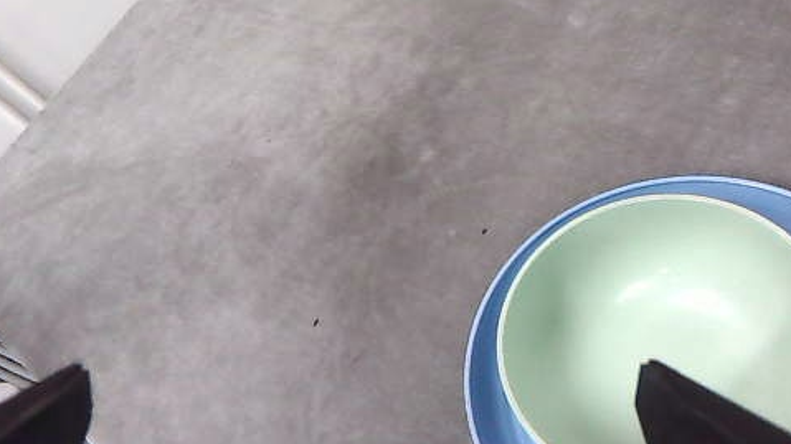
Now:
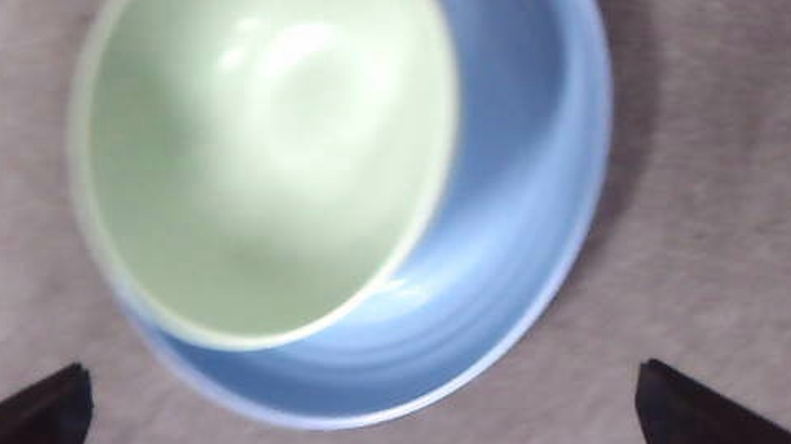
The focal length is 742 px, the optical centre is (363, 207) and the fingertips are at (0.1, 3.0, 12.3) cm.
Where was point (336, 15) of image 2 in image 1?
[726, 292]
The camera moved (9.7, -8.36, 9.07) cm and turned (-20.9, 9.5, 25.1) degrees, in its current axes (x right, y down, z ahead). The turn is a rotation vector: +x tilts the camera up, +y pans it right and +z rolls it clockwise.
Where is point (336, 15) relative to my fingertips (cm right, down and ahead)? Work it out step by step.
Match in image 1: (726, 292)
Lens distortion: small
Corrected for the turn = (726, 292) rotated by (20.9, -9.5, -25.1) degrees = (546, -110)
Parallax in x = 546 - 336 = 210 px
Pixels from centre = 546 - 363 = 183 px
Depth = (focal length * move right - pixels from centre * move ahead) / parallax = (742 * 9.7 - 183 * 9.07) / 210 = (7197.4 - 1659.81) / 210 = 5537.59 / 210 = 26.4 cm
Right of the camera = (x - centre x) * depth / focal length = (336 - 363) * 26.4 / 742 = -1.0 cm
Down from the camera = (y - centre y) * depth / focal length = (15 - 207) * 26.4 / 742 = -6.8 cm
From the fingertips = (right, down, depth) - fingertips = (-1.0, -6.8, 26.4) - (0.1, 3.0, 12.3) = (-1.1, -9.8, 14.1) cm
Would closing now pinch that exact spot? no
